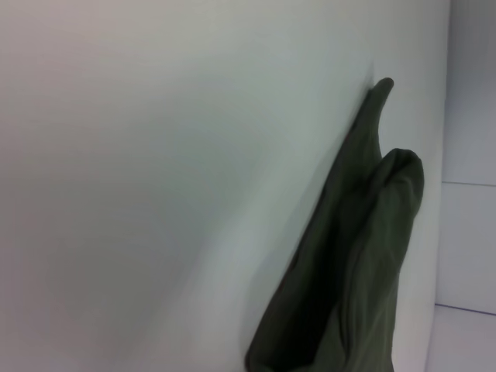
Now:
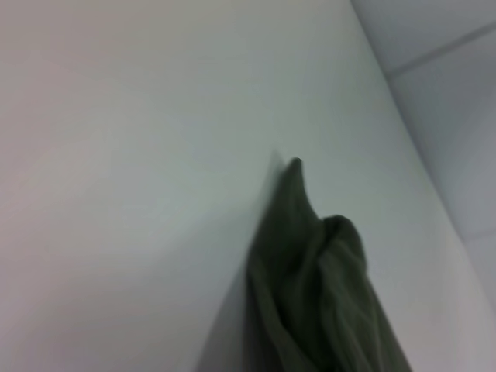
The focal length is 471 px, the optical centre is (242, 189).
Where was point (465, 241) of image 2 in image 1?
[445, 193]
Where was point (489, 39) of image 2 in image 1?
out of view
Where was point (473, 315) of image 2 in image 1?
[427, 255]
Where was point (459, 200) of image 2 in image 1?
[460, 153]
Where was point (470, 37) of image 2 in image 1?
out of view
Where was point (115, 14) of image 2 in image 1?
out of view
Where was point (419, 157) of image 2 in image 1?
[445, 96]
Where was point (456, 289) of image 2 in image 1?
[425, 225]
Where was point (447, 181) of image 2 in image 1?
[458, 131]
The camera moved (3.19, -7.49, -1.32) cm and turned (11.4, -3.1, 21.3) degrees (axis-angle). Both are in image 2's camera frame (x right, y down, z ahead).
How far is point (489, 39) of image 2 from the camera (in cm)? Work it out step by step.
Match in image 1: out of view, so can't triangulate
Depth by eye ≈ 81.4 cm
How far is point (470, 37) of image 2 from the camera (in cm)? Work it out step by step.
Match in image 1: out of view, so can't triangulate
Depth by eye ≈ 82.1 cm
